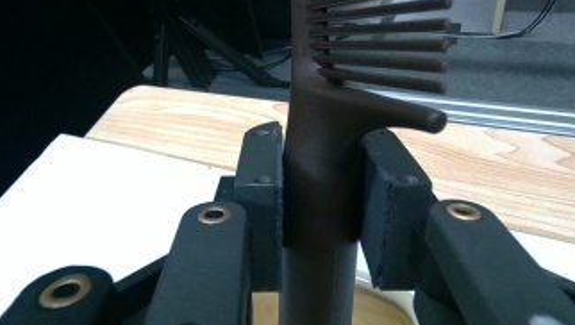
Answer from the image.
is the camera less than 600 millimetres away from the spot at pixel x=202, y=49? no
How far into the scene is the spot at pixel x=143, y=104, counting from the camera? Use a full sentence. The distance from the camera to the spot at pixel x=143, y=104 is 439 millimetres.
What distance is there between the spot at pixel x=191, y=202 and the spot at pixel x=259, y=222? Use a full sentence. The straight-line distance between the spot at pixel x=191, y=202 and the spot at pixel x=259, y=222 is 243 millimetres.
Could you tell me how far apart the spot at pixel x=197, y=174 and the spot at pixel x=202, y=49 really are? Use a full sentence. A string stretched from the spot at pixel x=197, y=174 to the spot at pixel x=202, y=49 would measure 1159 millimetres.
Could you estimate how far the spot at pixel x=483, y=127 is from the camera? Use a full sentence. Judging by eye, the spot at pixel x=483, y=127 is 315 millimetres from the camera.
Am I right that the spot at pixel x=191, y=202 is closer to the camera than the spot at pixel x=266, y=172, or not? no
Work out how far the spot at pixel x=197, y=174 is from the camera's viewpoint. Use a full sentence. The distance between the lens and the spot at pixel x=197, y=174 is 332 millimetres.
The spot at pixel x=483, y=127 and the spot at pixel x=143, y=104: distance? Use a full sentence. distance from the spot at pixel x=483, y=127 to the spot at pixel x=143, y=104 is roughly 347 millimetres
